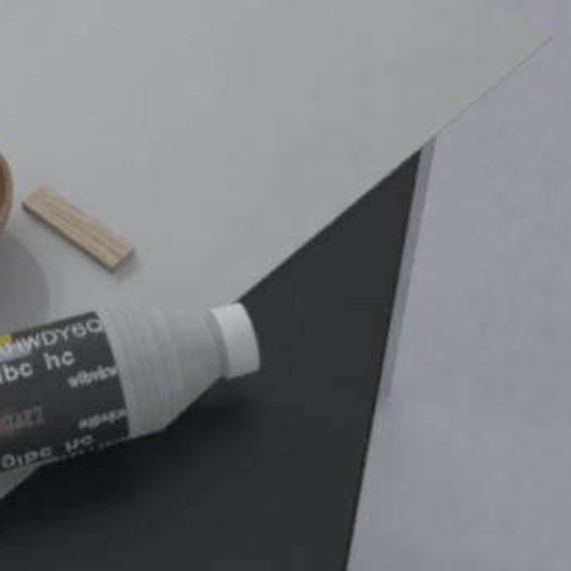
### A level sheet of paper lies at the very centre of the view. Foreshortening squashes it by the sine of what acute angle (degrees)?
51°

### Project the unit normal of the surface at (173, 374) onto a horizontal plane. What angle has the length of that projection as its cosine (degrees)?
34°

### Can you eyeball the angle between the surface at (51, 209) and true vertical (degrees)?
89°

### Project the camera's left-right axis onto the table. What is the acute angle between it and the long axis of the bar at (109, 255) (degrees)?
39°

